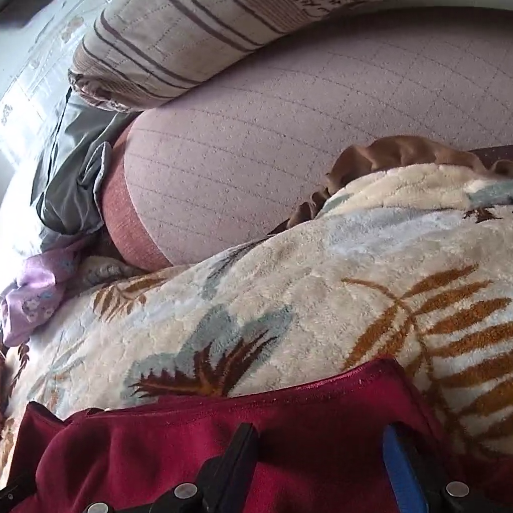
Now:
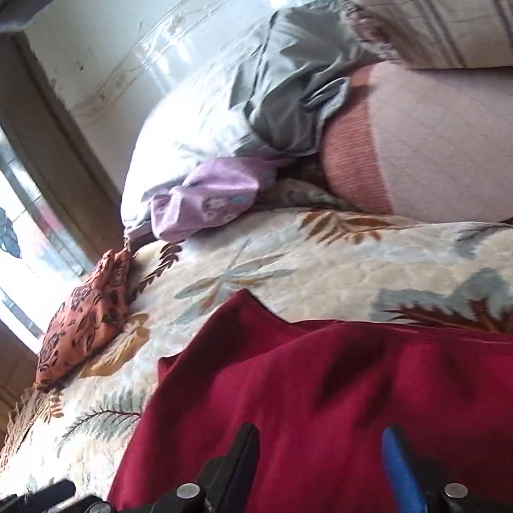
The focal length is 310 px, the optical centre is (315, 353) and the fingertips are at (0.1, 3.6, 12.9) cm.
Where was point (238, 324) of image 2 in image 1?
[36, 430]
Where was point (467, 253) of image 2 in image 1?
[211, 292]
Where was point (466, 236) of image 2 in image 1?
[217, 270]
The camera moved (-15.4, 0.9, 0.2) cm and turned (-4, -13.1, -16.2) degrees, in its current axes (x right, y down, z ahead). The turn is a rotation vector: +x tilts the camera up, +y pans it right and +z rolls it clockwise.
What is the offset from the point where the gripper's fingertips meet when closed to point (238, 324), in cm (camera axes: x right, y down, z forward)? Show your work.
Same point in image 1: (36, 430)
Lens distortion: too large to triangulate
Depth: about 23.6 cm
Right of the camera = (x - centre x) * depth / focal length = (238 - 315) * 23.6 / 310 = -5.9 cm
Down from the camera = (y - centre y) * depth / focal length = (324 - 353) * 23.6 / 310 = -2.2 cm
From the fingertips = (right, down, depth) - fingertips = (-5.9, -2.2, 23.6) - (0.1, 3.6, 12.9) = (-6.0, -5.8, 10.7) cm
Between the fingers? no
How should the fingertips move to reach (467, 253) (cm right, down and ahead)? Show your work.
Same point in image 1: (211, 292)
Lens distortion: too large to triangulate
Depth: about 25.3 cm
Right of the camera: about 14.2 cm
Down from the camera: about -9.2 cm
From the fingertips = (right, down, depth) - fingertips = (14.2, -9.2, 25.3) - (0.1, 3.6, 12.9) = (14.1, -12.8, 12.4) cm
Between the fingers? no
